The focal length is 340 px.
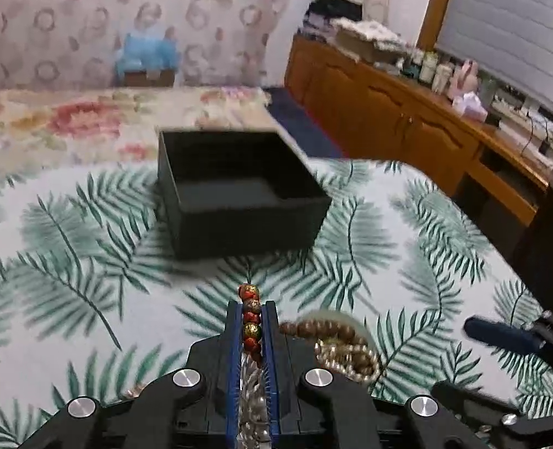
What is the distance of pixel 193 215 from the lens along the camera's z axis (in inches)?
9.24

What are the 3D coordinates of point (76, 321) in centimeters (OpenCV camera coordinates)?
(-13.7, 6.8, 19.8)

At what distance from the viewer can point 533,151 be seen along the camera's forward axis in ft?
3.906

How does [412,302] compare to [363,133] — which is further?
[363,133]

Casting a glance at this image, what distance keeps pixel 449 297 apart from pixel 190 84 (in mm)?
2095

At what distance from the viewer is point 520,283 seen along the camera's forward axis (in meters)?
0.361

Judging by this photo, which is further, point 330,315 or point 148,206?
point 148,206

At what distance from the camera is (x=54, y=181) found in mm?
297

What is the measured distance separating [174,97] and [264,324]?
132.7 cm

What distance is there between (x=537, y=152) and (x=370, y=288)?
1467 mm

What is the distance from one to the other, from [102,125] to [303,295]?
3.285 ft

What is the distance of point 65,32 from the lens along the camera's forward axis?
141.9cm

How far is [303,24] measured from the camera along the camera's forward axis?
205.0cm

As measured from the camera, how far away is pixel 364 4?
184.0 cm

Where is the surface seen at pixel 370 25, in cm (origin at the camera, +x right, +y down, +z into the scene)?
(57.9, -118.4, 171.6)

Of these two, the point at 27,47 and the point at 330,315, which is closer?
the point at 330,315

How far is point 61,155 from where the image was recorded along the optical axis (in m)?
0.794
